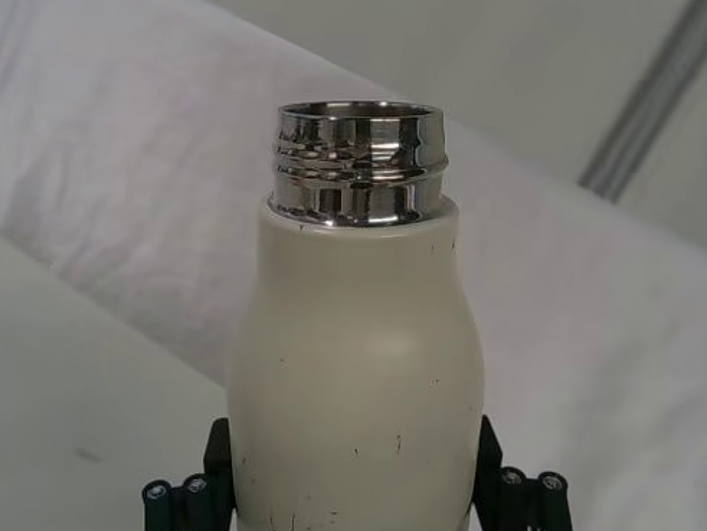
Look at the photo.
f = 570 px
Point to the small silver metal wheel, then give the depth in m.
no small silver metal wheel in view
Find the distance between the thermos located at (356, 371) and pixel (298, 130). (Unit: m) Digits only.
0.055
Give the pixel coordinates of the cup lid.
not in view
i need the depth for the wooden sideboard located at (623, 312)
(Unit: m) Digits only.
not visible
